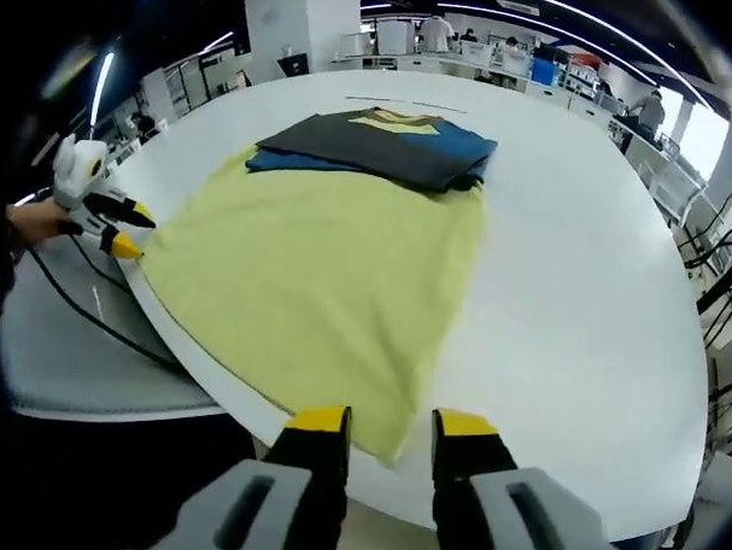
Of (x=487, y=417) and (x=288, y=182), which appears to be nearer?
(x=487, y=417)

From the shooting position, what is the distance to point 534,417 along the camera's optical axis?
0.330 feet

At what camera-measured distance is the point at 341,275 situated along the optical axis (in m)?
0.174

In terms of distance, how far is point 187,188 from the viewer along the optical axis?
312 millimetres

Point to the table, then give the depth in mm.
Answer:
(566,284), 151 mm

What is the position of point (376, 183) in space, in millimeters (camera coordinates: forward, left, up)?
(241, -10, 90)

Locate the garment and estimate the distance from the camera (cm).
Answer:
(373, 145), 29.3 cm

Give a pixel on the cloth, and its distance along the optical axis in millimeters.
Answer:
(312, 271), 179 millimeters

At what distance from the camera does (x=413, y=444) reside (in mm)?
104

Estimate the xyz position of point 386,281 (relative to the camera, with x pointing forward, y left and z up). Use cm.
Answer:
(16.7, -1.3, -0.4)

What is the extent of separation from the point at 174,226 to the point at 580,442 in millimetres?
435

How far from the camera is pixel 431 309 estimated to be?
15.0cm

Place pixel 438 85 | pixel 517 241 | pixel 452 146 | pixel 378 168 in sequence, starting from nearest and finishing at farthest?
pixel 517 241
pixel 378 168
pixel 452 146
pixel 438 85

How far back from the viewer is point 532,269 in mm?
162

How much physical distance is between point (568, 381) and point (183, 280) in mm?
309

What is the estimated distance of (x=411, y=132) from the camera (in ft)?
1.055

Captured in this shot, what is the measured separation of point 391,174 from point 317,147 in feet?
0.412

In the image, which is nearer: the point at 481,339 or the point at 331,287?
the point at 481,339

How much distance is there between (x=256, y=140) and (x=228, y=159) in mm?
78

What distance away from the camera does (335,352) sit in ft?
0.458
